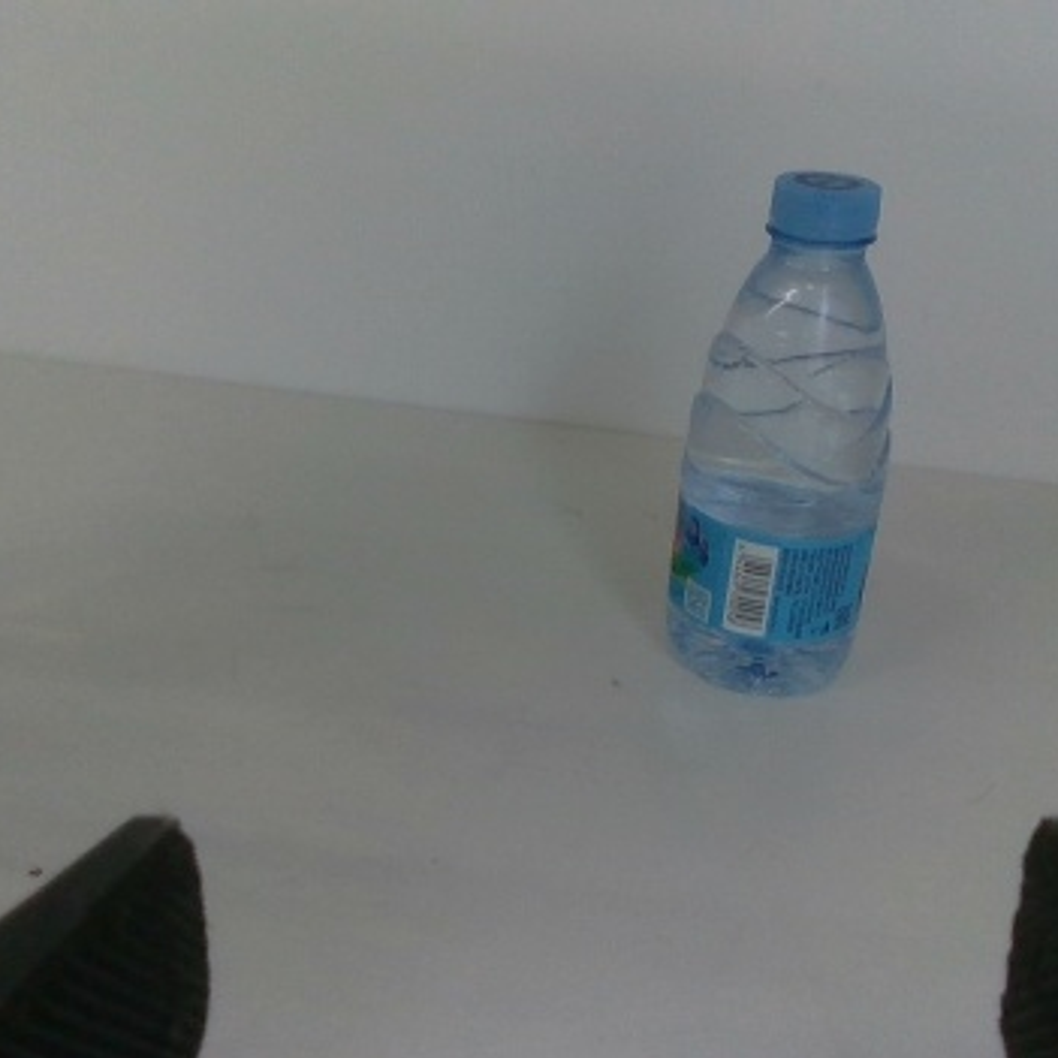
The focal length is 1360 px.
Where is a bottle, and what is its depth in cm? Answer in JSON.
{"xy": [782, 471], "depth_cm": 42.3}
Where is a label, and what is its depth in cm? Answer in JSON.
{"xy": [764, 586], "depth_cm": 44.0}
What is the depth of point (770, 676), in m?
0.46
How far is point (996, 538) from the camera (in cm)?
60.2
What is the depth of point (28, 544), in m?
0.52
